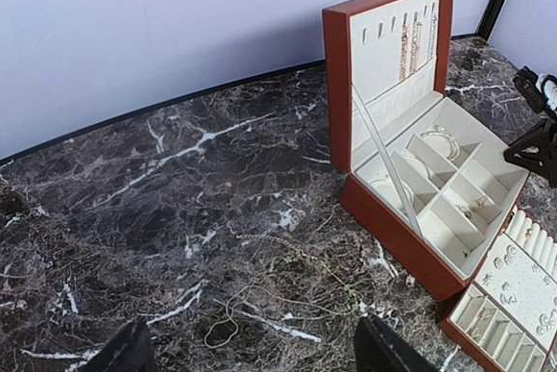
the box at <433, 190> lateral offset from the fingertips: Right 22.3 centimeters.
the box at <433, 190> axial distance ahead of gripper: 25.2 centimeters.
